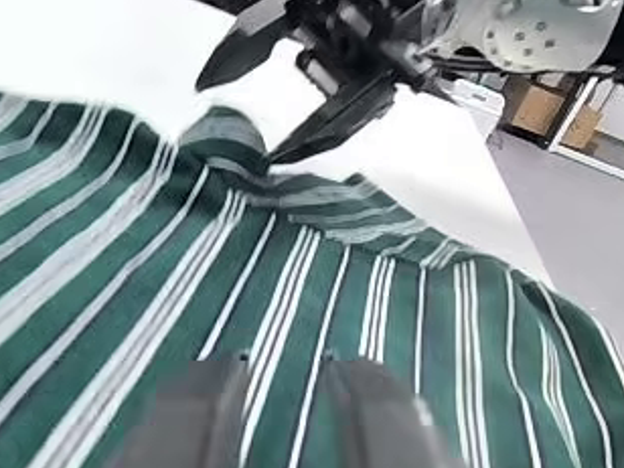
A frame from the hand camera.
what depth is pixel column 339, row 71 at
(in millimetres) 317 millimetres
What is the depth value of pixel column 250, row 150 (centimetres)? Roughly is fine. 32 centimetres
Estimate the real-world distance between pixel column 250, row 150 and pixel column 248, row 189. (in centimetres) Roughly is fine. 2 centimetres
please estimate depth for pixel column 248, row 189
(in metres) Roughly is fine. 0.32 metres
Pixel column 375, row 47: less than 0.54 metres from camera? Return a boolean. true
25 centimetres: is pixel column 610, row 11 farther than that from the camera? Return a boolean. true
